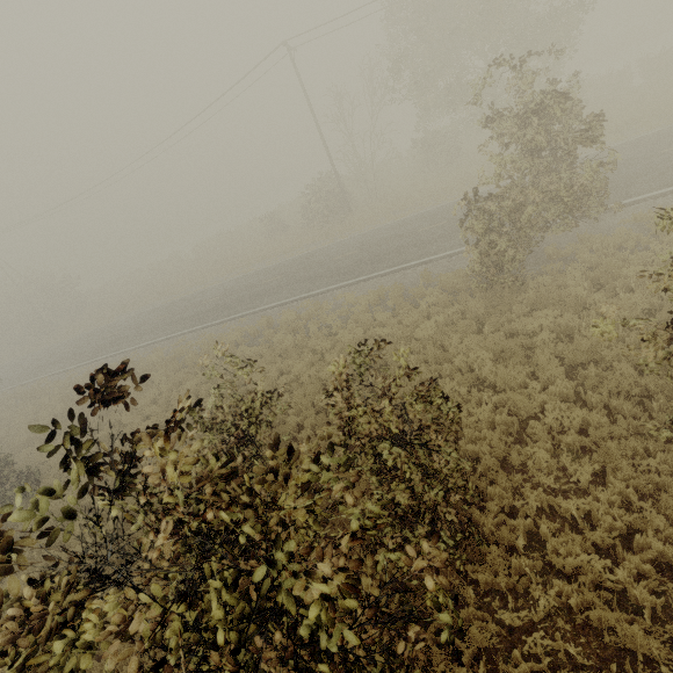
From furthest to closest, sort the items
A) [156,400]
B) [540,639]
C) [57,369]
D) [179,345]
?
[57,369], [179,345], [156,400], [540,639]

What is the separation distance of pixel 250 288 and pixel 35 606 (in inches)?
847

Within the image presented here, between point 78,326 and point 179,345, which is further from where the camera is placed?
point 78,326

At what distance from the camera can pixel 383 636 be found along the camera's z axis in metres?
4.09

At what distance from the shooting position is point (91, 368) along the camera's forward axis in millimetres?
24286

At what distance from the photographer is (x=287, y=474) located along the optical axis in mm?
2899

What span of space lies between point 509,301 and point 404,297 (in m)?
4.19

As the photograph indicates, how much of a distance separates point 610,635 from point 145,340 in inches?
978

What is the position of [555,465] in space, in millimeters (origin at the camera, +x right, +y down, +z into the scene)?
(4065, 2397, 7176)

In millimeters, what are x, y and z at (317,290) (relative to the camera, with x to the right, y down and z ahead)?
(-1003, -2353, 18647)

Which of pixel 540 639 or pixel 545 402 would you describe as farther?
pixel 545 402

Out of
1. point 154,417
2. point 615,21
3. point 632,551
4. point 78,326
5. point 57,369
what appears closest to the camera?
point 632,551

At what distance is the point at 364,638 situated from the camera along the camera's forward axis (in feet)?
9.69

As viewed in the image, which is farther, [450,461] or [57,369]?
[57,369]

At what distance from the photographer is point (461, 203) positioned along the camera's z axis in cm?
1080

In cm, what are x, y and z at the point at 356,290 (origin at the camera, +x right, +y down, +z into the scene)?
(90, -215, 1709)

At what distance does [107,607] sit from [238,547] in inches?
50.9

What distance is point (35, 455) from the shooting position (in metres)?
16.0

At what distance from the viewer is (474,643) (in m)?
5.46

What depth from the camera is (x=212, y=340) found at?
720 inches

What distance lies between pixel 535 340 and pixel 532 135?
5.35 meters

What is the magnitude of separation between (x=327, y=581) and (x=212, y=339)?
723 inches
